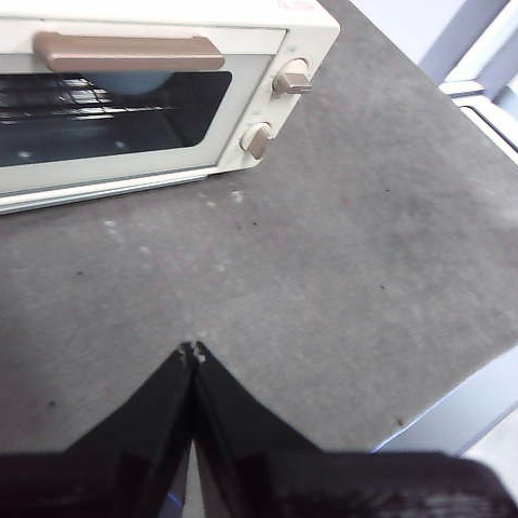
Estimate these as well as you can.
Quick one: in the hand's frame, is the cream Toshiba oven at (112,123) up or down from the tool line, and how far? up 3.4 cm
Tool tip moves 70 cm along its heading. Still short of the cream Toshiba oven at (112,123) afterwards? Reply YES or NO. NO
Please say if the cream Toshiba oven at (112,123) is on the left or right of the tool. left
